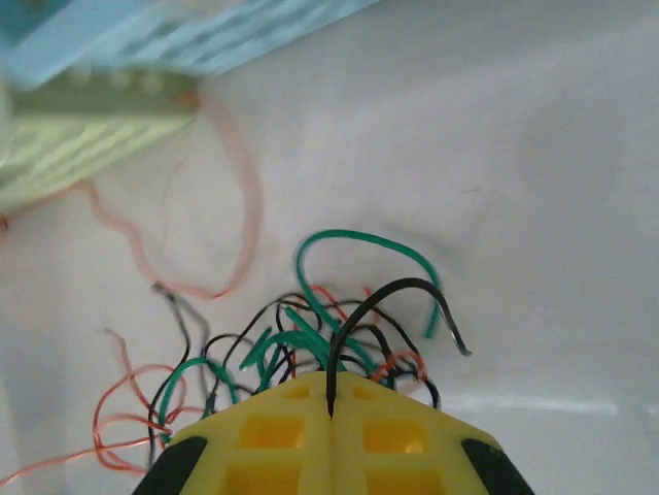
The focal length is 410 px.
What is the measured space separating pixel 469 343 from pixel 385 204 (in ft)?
0.197

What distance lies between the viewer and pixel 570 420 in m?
0.137

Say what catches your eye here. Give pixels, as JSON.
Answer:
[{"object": "black cable", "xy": [406, 283]}]

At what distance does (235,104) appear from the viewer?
0.175 m

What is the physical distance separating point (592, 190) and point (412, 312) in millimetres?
73

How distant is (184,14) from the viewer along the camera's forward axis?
0.328 feet

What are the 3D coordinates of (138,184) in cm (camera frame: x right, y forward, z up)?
(-10.2, 21.8, 3.4)

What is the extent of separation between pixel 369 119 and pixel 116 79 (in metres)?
0.094

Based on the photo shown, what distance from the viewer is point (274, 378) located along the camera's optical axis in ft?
0.653

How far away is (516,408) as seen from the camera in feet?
0.478

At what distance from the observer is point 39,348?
0.319 m

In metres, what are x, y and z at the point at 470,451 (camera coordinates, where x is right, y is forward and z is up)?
(0.021, 0.060, -0.030)

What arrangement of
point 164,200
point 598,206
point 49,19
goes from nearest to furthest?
point 49,19 → point 598,206 → point 164,200

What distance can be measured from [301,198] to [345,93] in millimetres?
45

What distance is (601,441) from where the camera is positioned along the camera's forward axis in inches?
5.28

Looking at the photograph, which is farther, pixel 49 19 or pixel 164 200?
pixel 164 200

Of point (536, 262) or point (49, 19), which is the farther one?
point (536, 262)

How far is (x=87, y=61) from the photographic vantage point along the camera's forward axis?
121 millimetres
